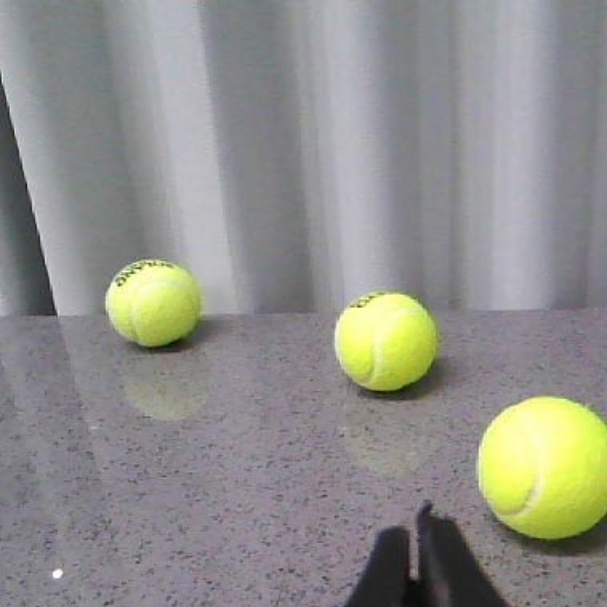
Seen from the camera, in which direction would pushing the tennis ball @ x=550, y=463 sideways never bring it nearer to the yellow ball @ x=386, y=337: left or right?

right

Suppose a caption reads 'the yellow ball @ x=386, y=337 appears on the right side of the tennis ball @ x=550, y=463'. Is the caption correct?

no

